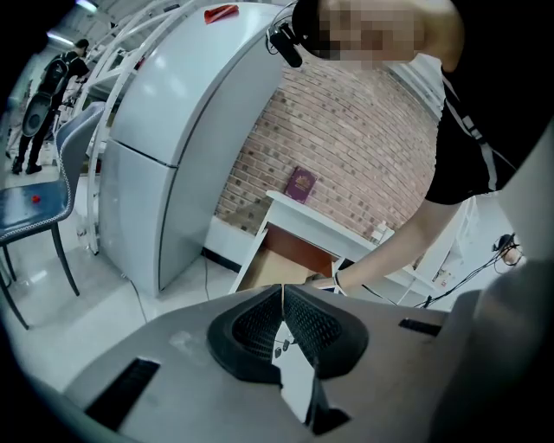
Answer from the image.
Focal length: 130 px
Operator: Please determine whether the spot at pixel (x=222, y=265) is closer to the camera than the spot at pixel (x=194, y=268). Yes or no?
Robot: No.
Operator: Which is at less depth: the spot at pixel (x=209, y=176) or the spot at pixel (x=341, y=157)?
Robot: spot at pixel (x=209, y=176)
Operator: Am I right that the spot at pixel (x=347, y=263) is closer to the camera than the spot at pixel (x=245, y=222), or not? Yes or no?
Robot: Yes.
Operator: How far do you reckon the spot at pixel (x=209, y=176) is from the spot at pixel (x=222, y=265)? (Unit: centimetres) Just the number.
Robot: 72.5
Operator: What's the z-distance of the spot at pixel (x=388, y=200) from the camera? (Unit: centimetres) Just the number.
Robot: 92.7
